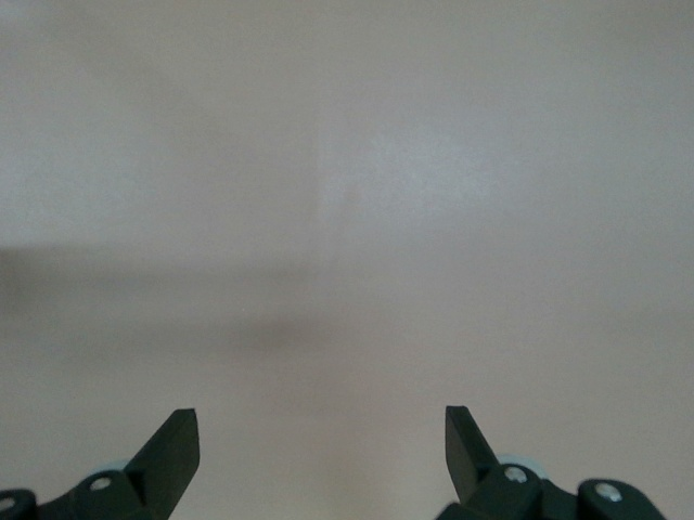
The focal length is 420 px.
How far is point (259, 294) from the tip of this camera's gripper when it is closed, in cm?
47.3

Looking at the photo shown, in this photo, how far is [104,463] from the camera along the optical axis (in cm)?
65.4

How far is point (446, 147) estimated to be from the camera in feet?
1.941

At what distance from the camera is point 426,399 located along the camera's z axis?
638mm

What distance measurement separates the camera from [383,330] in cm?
62.6

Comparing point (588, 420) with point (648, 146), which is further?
point (588, 420)

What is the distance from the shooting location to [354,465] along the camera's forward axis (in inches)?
25.70

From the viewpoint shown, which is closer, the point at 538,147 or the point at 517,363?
the point at 538,147

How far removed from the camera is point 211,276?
0.618 metres

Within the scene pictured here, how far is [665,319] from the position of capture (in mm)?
618

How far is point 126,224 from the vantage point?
60.9 cm

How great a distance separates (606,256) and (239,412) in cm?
59.7

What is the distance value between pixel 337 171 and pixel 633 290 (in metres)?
0.469

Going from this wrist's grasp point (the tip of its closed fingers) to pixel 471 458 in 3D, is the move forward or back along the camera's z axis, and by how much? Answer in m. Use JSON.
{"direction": "back", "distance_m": 0.048}

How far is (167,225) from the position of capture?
0.609m

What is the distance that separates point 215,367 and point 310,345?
0.492 ft

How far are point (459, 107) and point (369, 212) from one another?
0.192m

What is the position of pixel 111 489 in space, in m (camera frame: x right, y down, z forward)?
(-0.058, 0.056, 0.102)

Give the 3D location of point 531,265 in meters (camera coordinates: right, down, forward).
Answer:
(0.266, 0.006, 0.612)

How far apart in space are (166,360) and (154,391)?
55 millimetres

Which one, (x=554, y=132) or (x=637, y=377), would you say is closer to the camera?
(x=554, y=132)

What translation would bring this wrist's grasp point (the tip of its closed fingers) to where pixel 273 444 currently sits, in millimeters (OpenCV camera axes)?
(-107, 225, 486)

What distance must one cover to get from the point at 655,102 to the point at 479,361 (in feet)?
1.447

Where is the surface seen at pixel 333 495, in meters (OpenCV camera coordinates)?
(-0.026, 0.371, 0.660)

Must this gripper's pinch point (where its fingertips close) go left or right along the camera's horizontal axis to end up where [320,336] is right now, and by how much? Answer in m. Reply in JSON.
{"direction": "left", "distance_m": 0.033}
